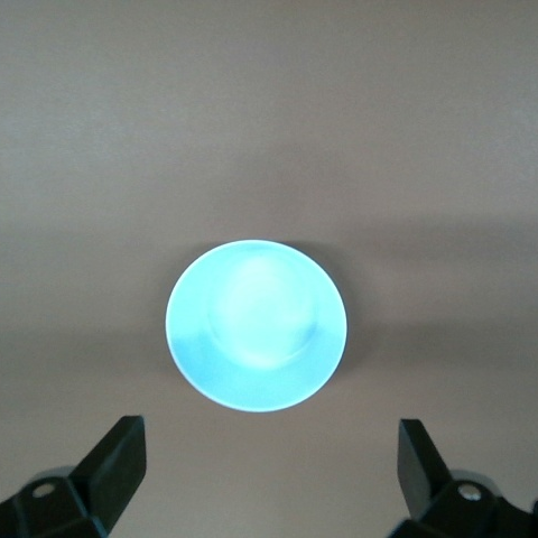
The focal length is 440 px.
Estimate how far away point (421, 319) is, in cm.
32.9
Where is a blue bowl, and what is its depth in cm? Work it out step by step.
Location: (254, 322)
Opposite edges: (166, 326), (345, 326)
Span in the image = 345 - 166 = 179 px
Physical span ~ 12.0 cm
Distance from the camera = focal length * physical span / span in the image = 440 * 12.0 / 179 = 29.5 cm
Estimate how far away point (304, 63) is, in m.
0.293
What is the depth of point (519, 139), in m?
0.302
